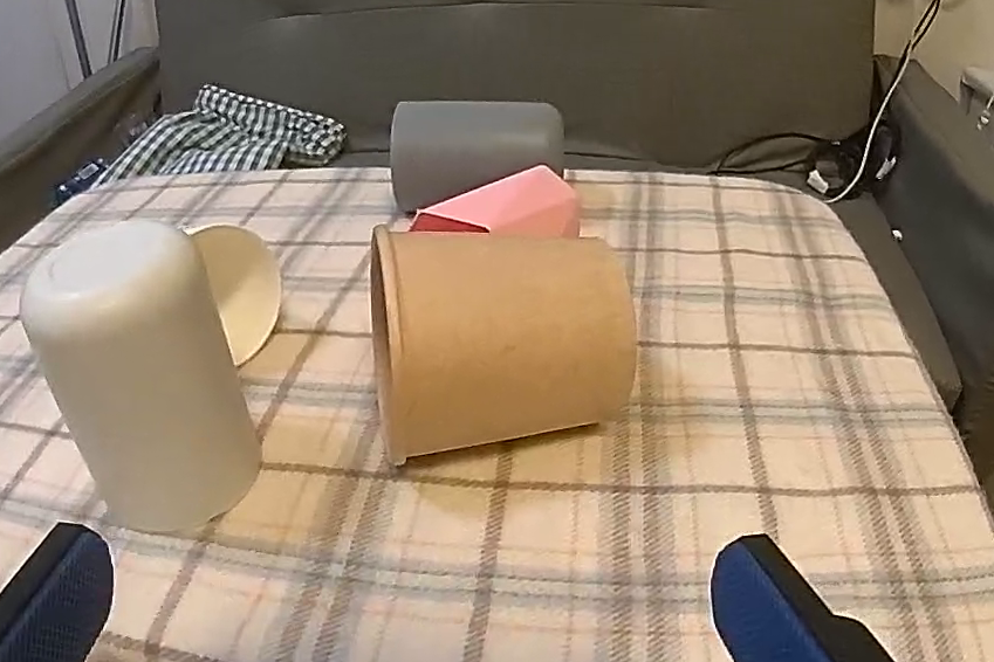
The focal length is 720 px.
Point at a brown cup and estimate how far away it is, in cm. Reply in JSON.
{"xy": [504, 338], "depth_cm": 23.6}
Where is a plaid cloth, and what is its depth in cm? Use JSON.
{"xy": [489, 623], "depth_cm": 21.2}
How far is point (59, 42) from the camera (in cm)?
131.6
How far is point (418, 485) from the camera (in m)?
0.27
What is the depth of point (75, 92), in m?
1.08
